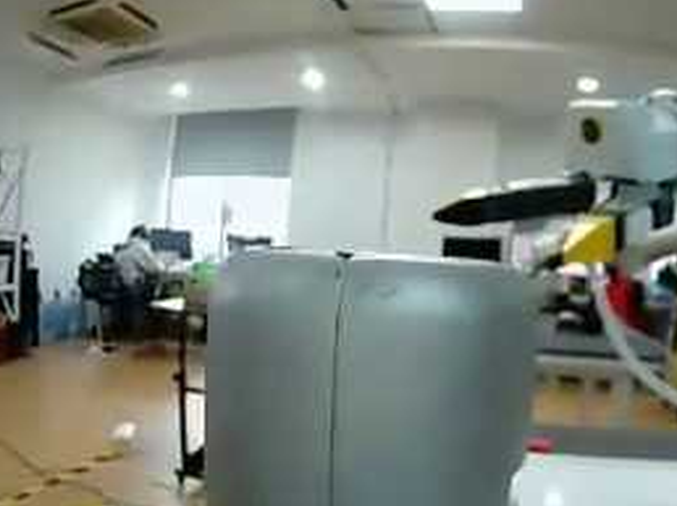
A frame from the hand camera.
The distance from the surface at (554, 370) to the surface at (127, 287) is 14.1 feet.
Taking depth into account, the surface at (599, 14) and the surface at (415, 216) are 8.0 feet apart.
From where the picture was taken, the surface at (415, 216) is about 16.3 feet away.
